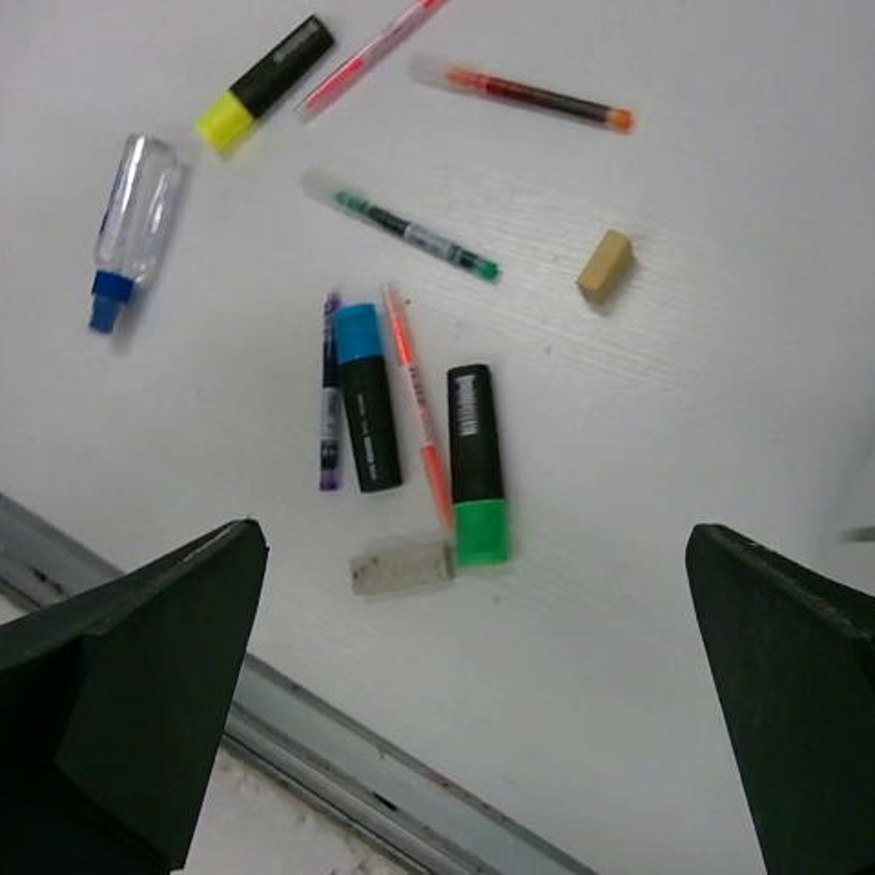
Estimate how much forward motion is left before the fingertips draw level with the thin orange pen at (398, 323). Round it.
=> around 23cm
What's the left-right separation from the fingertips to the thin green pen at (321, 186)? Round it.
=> left: 9cm
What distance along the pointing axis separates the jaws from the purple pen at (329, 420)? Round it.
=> around 19cm
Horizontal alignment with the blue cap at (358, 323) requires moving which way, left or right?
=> left
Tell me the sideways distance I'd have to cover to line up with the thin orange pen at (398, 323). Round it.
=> left: 4cm
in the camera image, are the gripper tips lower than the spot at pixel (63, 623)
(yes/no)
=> no
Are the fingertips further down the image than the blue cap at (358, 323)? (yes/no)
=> yes
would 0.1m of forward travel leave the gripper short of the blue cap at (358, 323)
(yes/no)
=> yes
